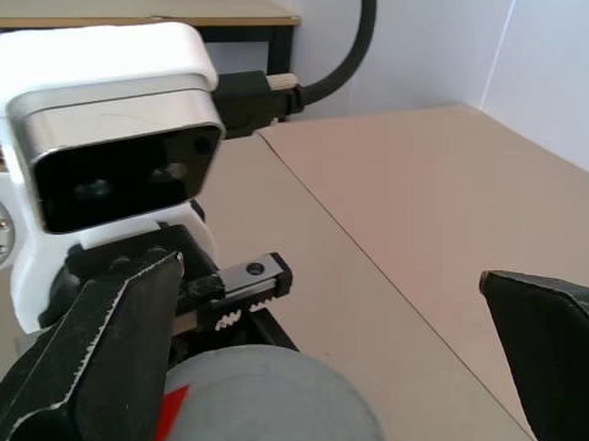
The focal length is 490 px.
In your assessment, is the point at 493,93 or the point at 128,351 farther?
the point at 493,93

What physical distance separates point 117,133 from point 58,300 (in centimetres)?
6.5

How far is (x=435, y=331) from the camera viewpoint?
40.5 cm

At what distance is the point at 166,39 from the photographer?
0.361 feet

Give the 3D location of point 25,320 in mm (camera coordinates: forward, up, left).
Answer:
(147, -30, 82)

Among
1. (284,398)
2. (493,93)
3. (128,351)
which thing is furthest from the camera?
(493,93)

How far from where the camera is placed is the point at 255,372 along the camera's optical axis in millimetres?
101

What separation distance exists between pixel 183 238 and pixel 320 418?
0.07 metres

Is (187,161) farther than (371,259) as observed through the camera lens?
No

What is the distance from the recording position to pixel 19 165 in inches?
4.12

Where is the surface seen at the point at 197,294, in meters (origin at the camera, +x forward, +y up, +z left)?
(0.133, -0.020, 0.027)

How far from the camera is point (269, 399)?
9.5cm

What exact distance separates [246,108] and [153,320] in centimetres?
7.0

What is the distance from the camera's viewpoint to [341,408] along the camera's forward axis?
96 millimetres

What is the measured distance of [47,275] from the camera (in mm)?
140

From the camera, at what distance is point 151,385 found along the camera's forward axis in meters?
0.08

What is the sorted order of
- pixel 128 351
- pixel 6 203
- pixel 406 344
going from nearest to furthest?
pixel 128 351
pixel 6 203
pixel 406 344

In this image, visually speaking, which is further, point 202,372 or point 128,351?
point 202,372

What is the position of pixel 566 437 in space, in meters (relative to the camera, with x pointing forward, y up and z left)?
(0.074, -0.034, -0.042)

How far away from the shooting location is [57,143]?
0.09 meters

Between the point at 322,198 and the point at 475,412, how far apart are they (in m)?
0.29

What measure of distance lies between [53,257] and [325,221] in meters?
0.40

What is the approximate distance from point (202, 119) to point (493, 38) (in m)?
0.84
